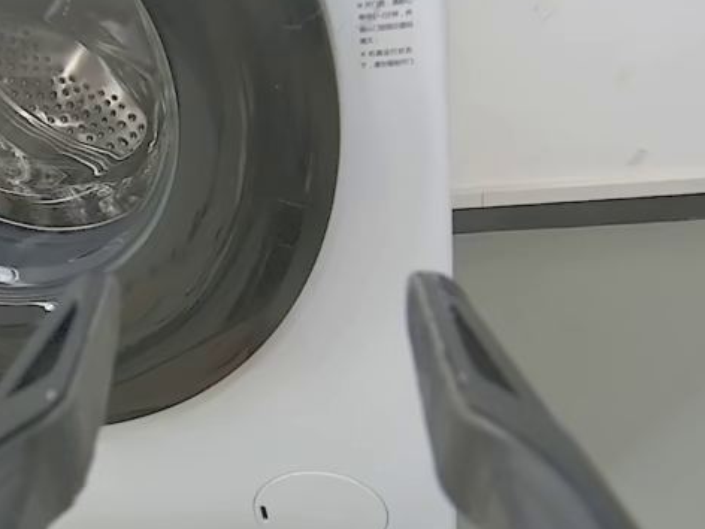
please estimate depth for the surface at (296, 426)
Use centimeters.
57.7 centimeters
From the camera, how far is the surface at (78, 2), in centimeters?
44.1 centimeters
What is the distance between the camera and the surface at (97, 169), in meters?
0.518 meters
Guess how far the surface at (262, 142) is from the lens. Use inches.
15.8 inches
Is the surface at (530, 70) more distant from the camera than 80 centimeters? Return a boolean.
True
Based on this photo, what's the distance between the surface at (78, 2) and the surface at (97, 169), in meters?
0.123 meters
